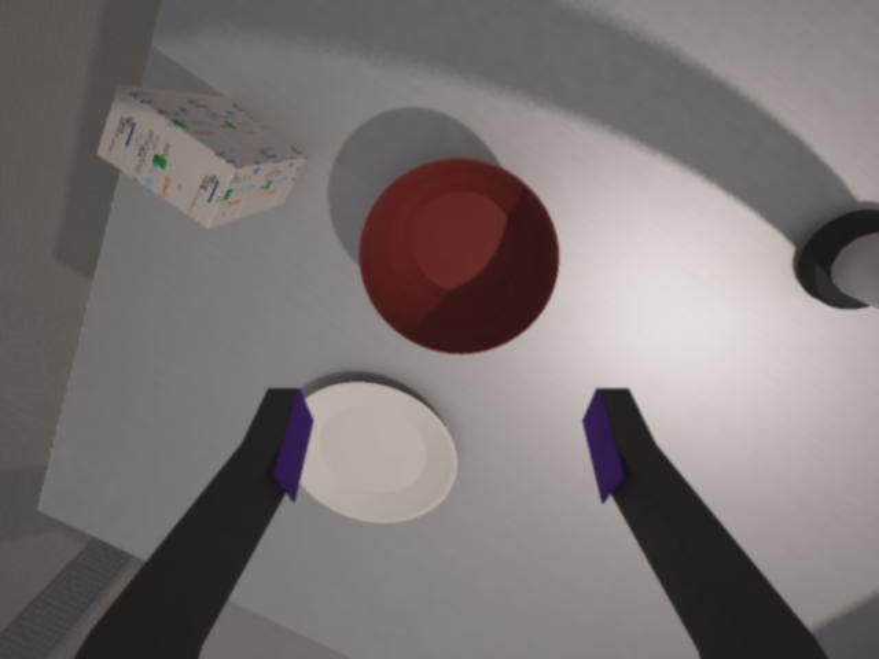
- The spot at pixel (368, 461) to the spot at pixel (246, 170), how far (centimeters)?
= 38.5
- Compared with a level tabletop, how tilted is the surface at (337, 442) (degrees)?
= 0
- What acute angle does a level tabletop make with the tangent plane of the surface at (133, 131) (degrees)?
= 0
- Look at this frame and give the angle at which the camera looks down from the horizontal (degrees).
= 65
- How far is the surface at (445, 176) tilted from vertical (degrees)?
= 32
